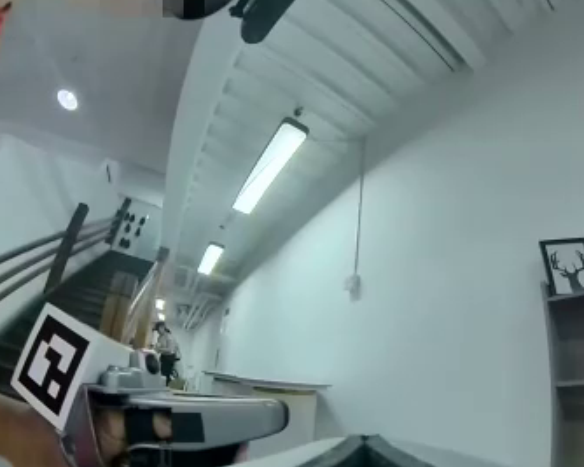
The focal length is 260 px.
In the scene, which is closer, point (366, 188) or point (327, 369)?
point (327, 369)

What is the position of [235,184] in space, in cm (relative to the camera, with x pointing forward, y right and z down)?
(303.8, -61.9, -53.6)

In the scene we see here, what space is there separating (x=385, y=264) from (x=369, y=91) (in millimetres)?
1369

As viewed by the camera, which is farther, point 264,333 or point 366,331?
point 264,333

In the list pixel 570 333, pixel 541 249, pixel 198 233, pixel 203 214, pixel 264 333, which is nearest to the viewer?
pixel 570 333

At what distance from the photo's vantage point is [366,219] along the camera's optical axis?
5.407 feet

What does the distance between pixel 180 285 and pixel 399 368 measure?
5236mm

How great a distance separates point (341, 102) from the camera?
6.589 feet

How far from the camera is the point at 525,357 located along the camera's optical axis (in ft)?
1.668

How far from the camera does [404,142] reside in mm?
1614

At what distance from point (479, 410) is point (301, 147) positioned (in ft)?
7.809

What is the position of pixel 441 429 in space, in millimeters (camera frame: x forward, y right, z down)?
(636, 492, 662)

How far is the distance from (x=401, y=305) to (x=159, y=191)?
5.782 metres

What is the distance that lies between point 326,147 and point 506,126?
63.61 inches

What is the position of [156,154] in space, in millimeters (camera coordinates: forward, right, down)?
(4488, -2245, -1349)

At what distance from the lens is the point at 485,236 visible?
2.709 feet

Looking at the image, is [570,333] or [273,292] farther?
[273,292]

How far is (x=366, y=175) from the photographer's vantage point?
188.5 centimetres

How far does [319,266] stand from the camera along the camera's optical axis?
1.998 m

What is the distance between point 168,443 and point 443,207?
1250 mm

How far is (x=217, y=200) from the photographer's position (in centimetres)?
330.9

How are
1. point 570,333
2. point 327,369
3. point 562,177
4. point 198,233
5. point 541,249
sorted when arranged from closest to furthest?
point 570,333 < point 541,249 < point 562,177 < point 327,369 < point 198,233

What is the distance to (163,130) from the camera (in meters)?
3.943
